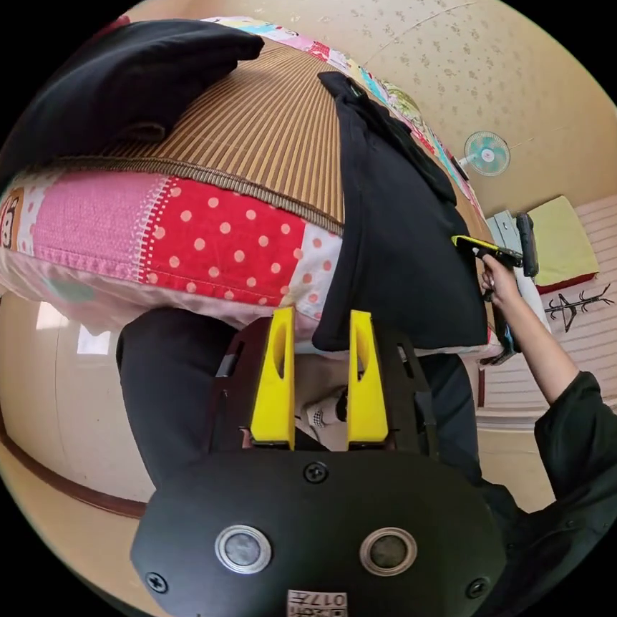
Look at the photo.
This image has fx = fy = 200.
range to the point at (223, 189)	18.1 cm
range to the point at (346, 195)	25.6 cm
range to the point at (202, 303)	20.4 cm
